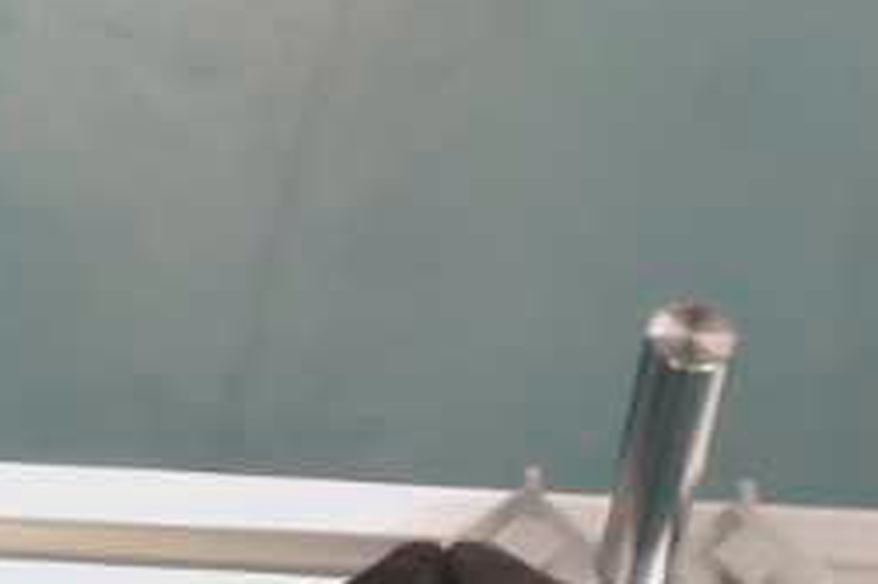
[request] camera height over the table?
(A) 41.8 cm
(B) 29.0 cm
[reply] B
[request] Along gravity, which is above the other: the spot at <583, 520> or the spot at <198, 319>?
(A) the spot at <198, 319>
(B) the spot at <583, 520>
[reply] B
